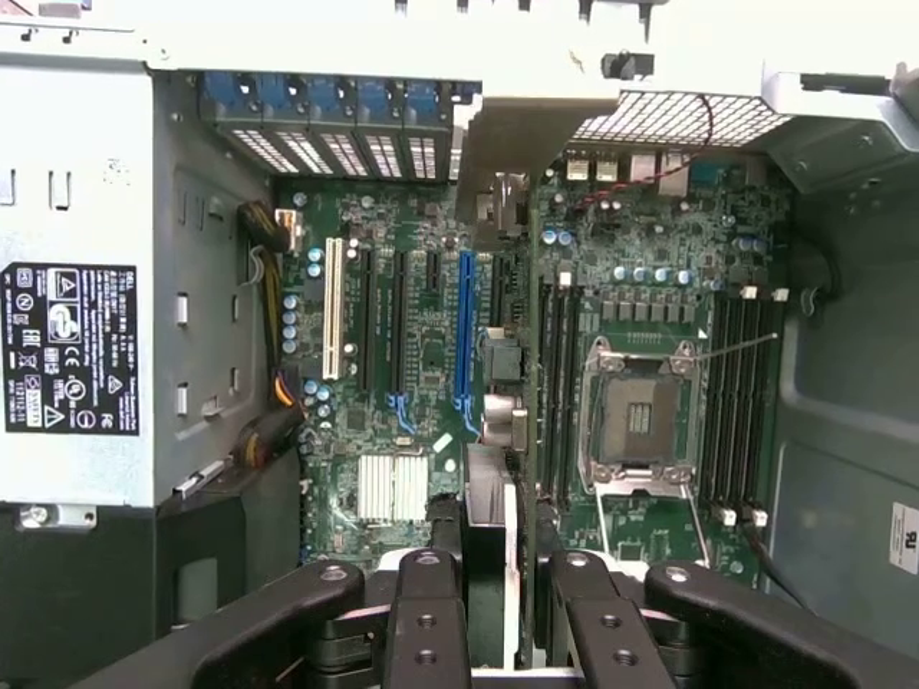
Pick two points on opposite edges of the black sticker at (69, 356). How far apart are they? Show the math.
Physical size ~ 6.4 cm
Opposite edges: (69, 264), (69, 432)
Size in pixels = 432 - 264 = 168 px
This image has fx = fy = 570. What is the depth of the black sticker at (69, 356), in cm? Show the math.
Depth = focal length * physical size / size in pixels = 570 * 6.4 / 168 = 21.7 cm
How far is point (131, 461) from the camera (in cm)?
21.6
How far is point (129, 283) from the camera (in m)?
0.210
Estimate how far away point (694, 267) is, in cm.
36.1
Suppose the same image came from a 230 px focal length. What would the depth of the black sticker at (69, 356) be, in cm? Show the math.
Depth = focal length * physical size / size in pixels = 230 * 6.4 / 168 = 8.8 cm
